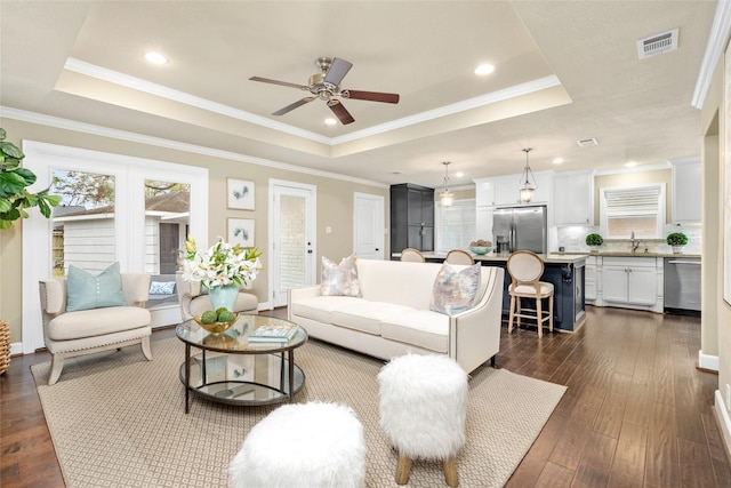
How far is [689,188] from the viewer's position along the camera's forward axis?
17.1 feet

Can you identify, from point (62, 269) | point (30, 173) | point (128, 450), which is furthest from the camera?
point (62, 269)

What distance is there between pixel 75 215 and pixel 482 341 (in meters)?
4.37

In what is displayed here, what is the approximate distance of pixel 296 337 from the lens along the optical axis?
2379 mm

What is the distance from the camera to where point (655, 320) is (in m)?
4.88

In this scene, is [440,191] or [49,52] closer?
[49,52]

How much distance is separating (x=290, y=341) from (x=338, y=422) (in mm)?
1125

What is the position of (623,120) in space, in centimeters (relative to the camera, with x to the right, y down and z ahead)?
(272, -130, 365)

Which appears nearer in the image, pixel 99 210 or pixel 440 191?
pixel 99 210

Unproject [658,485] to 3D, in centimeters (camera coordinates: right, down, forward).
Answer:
(139, 114, 164)

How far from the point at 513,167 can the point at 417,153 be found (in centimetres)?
206

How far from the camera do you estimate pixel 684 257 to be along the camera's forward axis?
519 cm

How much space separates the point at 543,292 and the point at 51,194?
5.51m

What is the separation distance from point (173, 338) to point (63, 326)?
1.29 m

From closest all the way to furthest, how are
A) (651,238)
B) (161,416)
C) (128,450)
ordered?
(128,450) → (161,416) → (651,238)

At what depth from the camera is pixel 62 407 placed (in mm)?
2330

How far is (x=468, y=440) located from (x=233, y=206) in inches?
171

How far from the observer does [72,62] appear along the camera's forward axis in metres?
2.99

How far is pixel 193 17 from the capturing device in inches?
95.5

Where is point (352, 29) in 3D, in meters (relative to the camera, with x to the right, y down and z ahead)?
(-0.10, -1.59, 2.55)

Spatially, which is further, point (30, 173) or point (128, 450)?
point (30, 173)

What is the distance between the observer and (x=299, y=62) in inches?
119

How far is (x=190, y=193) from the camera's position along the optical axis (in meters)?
4.69
